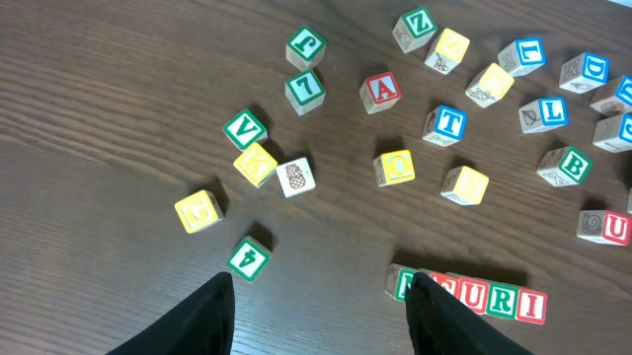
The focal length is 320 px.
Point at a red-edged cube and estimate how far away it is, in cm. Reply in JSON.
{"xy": [380, 94], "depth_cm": 31.8}
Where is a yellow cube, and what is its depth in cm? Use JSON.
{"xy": [255, 164], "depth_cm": 29.7}
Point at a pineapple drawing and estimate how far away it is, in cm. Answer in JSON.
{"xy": [292, 171], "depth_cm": 29.9}
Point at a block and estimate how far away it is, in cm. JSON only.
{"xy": [198, 210], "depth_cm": 28.7}
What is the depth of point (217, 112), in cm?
33.0
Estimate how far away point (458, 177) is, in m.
0.32
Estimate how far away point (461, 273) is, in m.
0.34
